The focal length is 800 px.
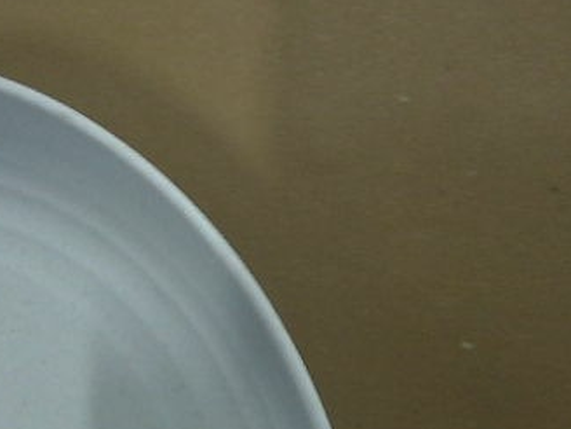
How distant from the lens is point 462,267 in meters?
0.175

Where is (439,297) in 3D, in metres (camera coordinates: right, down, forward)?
(0.033, 0.018, 0.175)

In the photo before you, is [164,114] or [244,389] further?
[164,114]

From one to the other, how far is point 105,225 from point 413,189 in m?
0.068

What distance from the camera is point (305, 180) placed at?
18.1cm

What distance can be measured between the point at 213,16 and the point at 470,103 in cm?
6.3

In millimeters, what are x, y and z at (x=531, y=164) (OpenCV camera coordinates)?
(53, -11, 174)

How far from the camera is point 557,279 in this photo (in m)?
0.172

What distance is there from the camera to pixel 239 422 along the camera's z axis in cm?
16.7

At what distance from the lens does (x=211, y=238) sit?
16.0 centimetres

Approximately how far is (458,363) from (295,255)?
42 mm

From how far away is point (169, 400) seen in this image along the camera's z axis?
17.5cm

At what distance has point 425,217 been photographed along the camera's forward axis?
0.177 metres

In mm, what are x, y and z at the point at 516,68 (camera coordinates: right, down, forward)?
(51, -32, 176)

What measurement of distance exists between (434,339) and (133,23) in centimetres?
10.1

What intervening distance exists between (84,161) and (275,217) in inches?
1.71

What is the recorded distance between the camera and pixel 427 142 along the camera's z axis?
17.8 centimetres

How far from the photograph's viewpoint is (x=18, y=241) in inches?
7.13

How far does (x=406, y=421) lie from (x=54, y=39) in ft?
0.396
